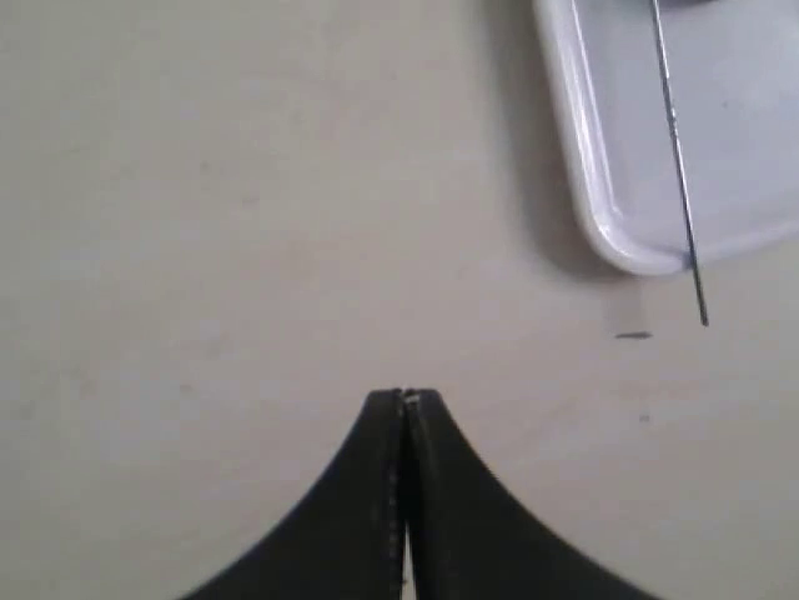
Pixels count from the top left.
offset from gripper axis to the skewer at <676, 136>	9.9 centimetres right, then 3.9 centimetres up
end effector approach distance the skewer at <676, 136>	12.5 centimetres
